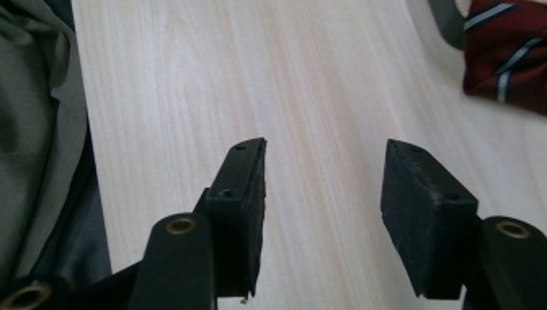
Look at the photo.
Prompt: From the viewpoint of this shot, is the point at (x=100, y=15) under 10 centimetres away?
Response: No

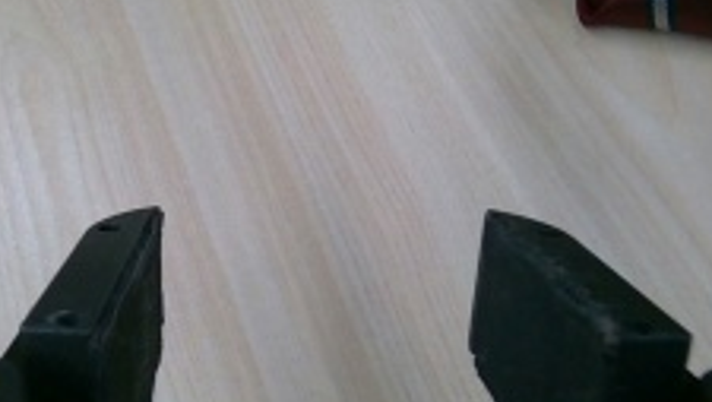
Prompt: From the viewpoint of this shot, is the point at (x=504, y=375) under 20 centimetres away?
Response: Yes

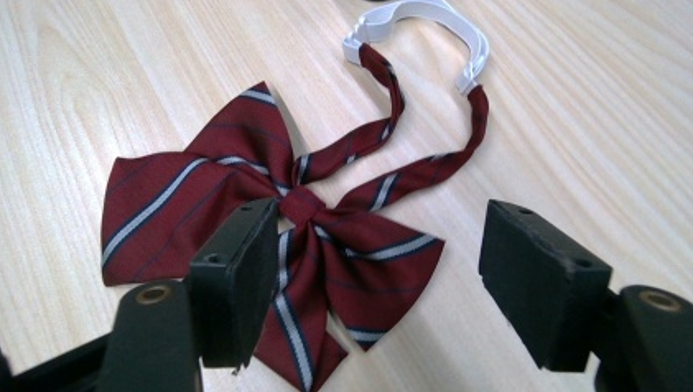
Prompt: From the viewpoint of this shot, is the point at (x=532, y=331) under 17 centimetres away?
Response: Yes

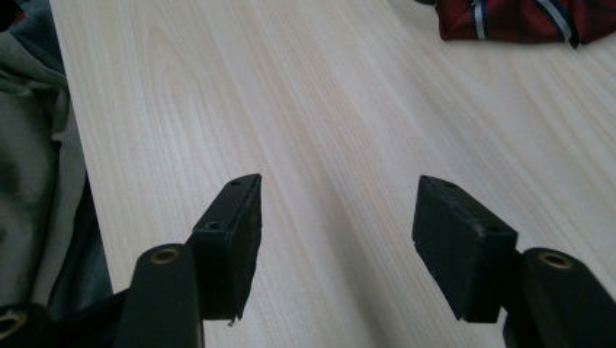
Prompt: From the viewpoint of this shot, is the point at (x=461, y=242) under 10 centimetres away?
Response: Yes

